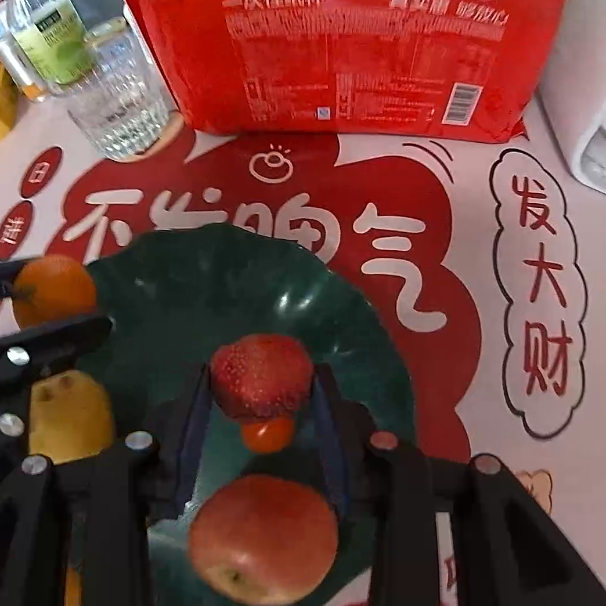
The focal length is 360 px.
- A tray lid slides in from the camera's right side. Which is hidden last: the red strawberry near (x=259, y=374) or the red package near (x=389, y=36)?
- The red strawberry
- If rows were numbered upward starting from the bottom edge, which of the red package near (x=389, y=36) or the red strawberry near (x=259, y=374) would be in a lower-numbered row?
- The red strawberry
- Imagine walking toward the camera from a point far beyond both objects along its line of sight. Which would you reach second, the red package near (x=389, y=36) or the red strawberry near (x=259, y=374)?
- The red strawberry
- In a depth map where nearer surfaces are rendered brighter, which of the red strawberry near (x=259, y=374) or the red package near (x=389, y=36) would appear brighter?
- The red strawberry
